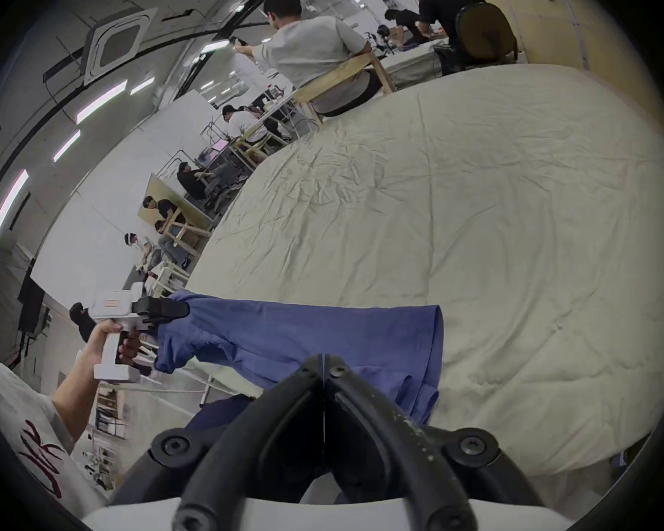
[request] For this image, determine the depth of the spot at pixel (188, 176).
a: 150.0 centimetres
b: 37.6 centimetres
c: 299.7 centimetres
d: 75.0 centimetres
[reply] c
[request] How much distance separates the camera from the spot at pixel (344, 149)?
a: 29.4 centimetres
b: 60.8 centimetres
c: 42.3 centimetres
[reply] b
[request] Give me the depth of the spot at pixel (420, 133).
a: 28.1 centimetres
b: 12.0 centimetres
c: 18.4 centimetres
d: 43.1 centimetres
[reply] d
